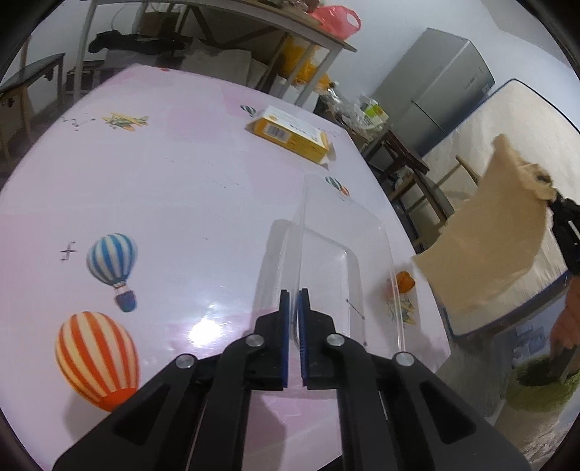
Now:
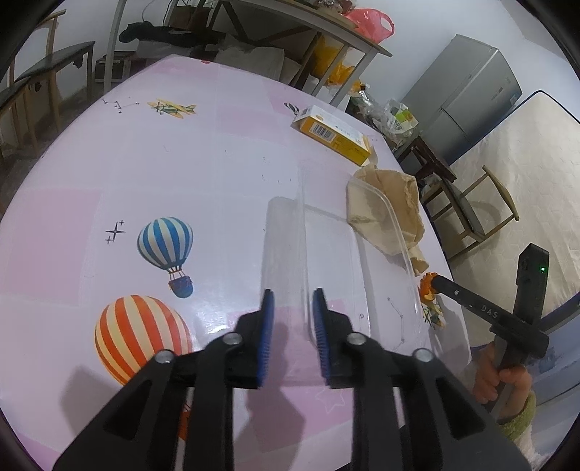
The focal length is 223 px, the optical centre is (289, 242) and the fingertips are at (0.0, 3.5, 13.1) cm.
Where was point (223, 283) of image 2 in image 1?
[170, 294]
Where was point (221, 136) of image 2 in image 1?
[169, 146]
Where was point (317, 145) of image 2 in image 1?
[272, 147]
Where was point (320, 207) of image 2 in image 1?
[271, 210]
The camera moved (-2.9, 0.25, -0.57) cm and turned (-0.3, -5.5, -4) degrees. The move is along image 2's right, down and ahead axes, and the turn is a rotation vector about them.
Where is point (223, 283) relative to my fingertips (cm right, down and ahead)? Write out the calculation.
Match in image 1: (170, 294)
Lens distortion: too large to triangulate
Depth by eye ≈ 14.5 cm
Right of the camera ≈ -4.5 cm
Down from the camera ≈ 2.7 cm
Offset = (right, down, depth) − fingertips = (-4.5, 2.7, 14.5) − (0.0, 3.5, 13.1) = (-4.5, -0.8, 1.4) cm
Between the fingers? no
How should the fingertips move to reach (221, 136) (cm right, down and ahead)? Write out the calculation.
Match in image 1: (169, 146)
Lens distortion: too large to triangulate
Depth by eye ≈ 22.9 cm
Right of the camera ≈ -7.8 cm
Down from the camera ≈ -12.3 cm
Offset = (right, down, depth) − fingertips = (-7.8, -12.3, 22.9) − (0.0, 3.5, 13.1) = (-7.8, -15.8, 9.8) cm
Between the fingers? no
